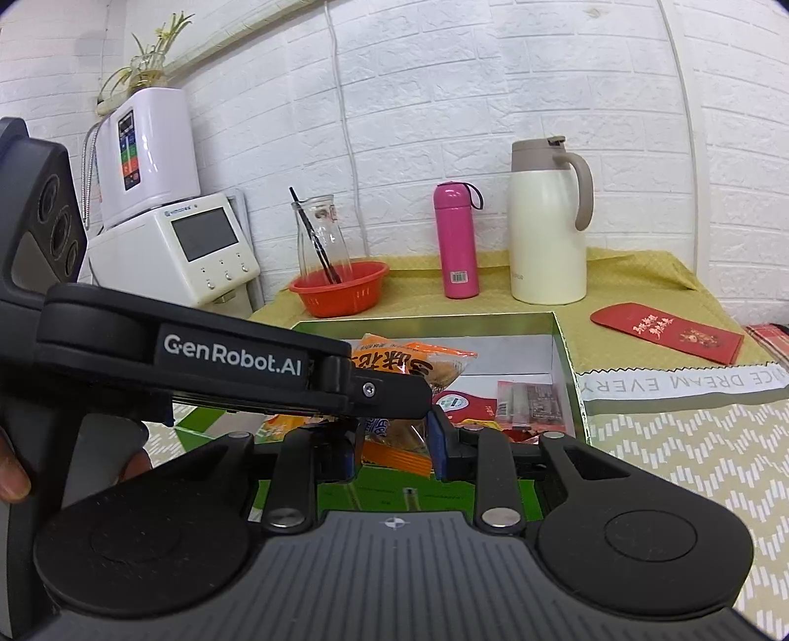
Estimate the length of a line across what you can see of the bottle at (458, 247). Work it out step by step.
True size ≈ 19.8 cm
Endpoints: (458, 182), (458, 298)
Apparent size = 298 − 182 = 116 px
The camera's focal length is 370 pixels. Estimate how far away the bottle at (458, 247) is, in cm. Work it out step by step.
Depth = focal length × true size ÷ apparent size = 370 × 19.8 ÷ 116 = 63.2 cm
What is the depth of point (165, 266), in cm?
63.1
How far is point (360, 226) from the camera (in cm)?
72.7
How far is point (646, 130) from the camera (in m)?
0.473
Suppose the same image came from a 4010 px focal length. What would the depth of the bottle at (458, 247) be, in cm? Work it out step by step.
Depth = focal length × true size ÷ apparent size = 4010 × 19.8 ÷ 116 = 684.5 cm
